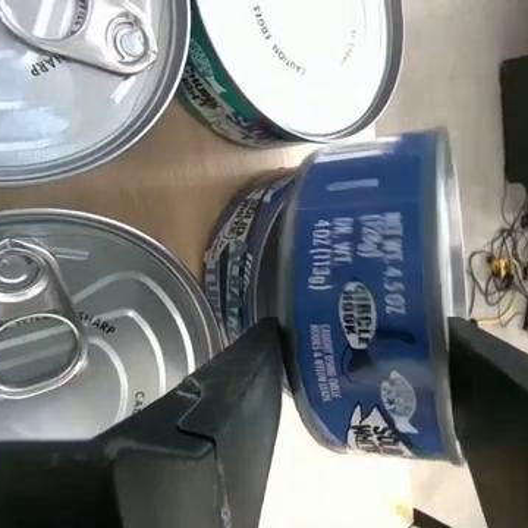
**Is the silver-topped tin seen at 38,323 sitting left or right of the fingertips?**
left

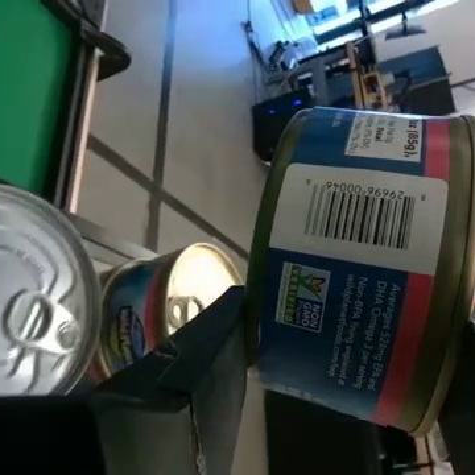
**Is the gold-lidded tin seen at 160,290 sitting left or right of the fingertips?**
left

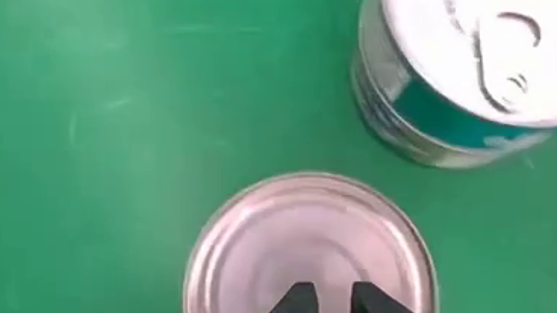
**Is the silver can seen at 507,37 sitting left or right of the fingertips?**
right

